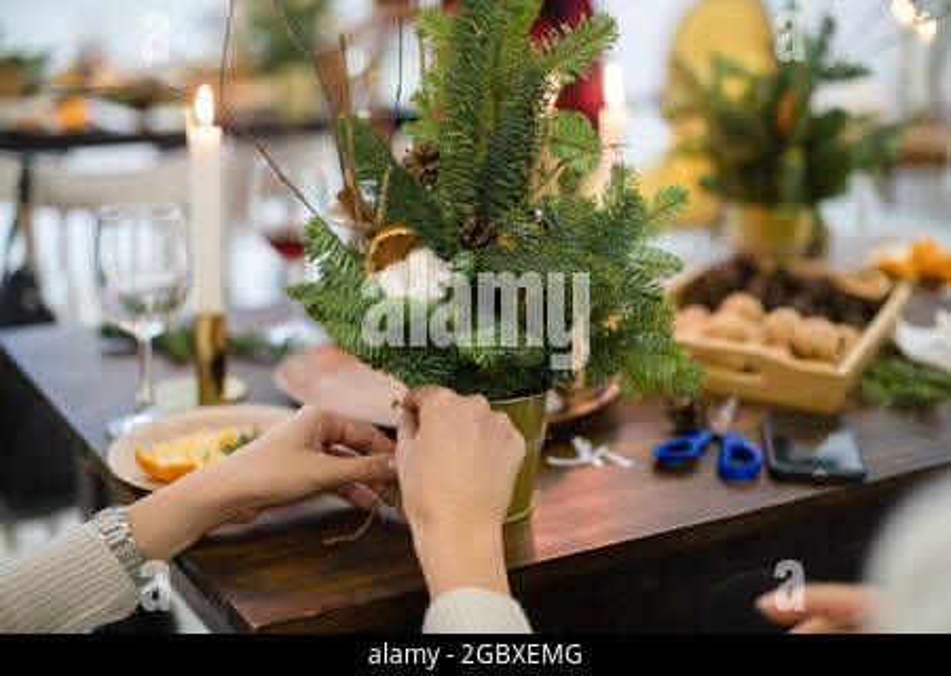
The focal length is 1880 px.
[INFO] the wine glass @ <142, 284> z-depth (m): 1.9
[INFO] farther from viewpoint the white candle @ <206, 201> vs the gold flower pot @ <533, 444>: white candle
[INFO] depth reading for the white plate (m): 1.8
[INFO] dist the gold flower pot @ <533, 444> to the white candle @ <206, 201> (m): 0.5
